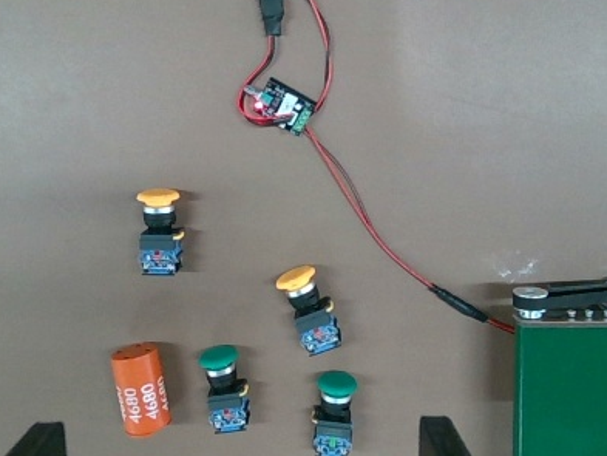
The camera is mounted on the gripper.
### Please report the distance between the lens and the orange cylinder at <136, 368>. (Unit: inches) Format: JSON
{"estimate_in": 22}

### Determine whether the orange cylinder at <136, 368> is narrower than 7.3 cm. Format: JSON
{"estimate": true}

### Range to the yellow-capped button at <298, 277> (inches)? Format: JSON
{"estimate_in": 22}

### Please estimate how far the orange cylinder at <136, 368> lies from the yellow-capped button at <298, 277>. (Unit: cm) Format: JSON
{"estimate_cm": 18}

